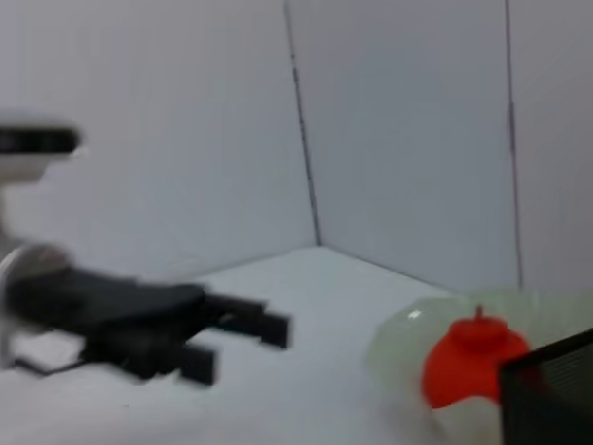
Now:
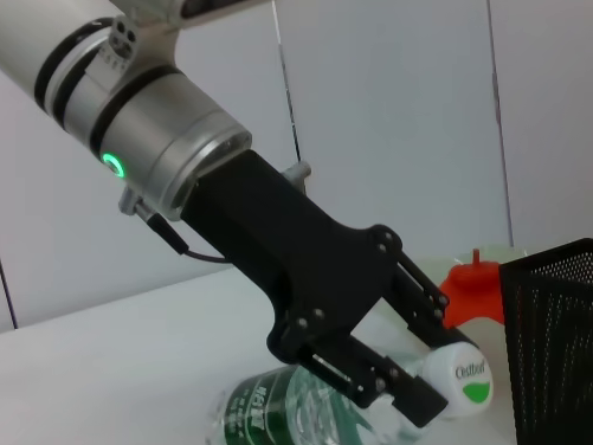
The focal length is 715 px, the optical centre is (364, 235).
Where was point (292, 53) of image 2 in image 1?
[303, 53]
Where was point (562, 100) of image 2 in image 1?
[581, 140]
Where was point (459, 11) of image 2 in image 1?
[476, 32]
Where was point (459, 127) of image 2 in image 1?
[472, 152]
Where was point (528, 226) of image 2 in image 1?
[538, 264]
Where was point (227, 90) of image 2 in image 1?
[234, 90]
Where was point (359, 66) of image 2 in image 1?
[370, 76]
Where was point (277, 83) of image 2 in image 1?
[287, 83]
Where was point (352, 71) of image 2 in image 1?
[363, 80]
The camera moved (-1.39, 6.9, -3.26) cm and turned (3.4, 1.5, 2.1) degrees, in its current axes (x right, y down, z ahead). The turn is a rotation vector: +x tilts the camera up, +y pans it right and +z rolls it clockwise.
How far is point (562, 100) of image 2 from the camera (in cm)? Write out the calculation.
Same point in image 1: (581, 140)
Lens distortion: small
With the camera's turn undone = (581, 140) rotated by (-3.4, -1.5, -2.1) degrees = (557, 176)
Shift in y = 176 − 100 = 76 px
Pixels from centre = 176 − 235 = -59 px
Depth = (focal length × move down − pixels from centre × move ahead) ÷ shift = (715 × 6.9 − (-59) × (-3.26)) ÷ 76 = (4933.5 − 192.34) ÷ 76 = 4741.16 ÷ 76 = 62.4 cm
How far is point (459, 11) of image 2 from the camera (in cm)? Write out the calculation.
Same point in image 1: (476, 32)
Lens distortion: small
With the camera's turn undone = (476, 32) rotated by (-3.4, -1.5, -2.1) degrees = (449, 74)
Shift in y = 74 − 11 = 63 px
Pixels from centre = 74 − 235 = -161 px
Depth = (focal length × move down − pixels from centre × move ahead) ÷ shift = (715 × 6.9 − (-161) × (-3.26)) ÷ 63 = (4933.5 − 524.86) ÷ 63 = 4408.64 ÷ 63 = 70.0 cm
